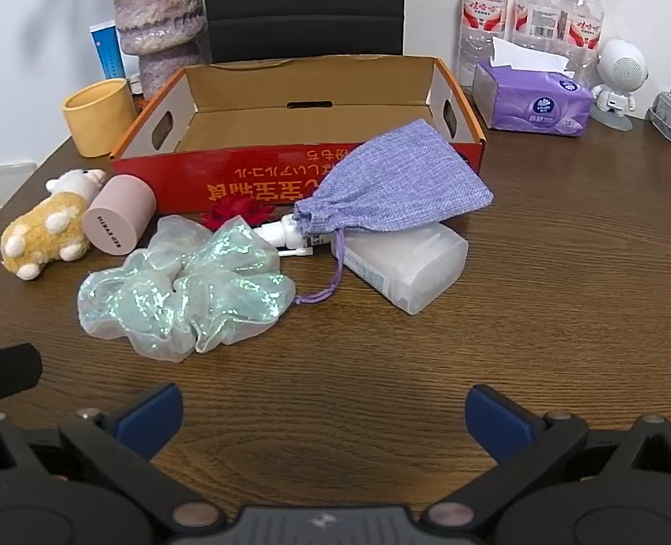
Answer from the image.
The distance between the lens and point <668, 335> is 27.4 centimetres.
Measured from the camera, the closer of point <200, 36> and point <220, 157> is point <220, 157>.
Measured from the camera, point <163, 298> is 24.8 centimetres away.
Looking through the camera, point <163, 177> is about 35.7 centimetres away.
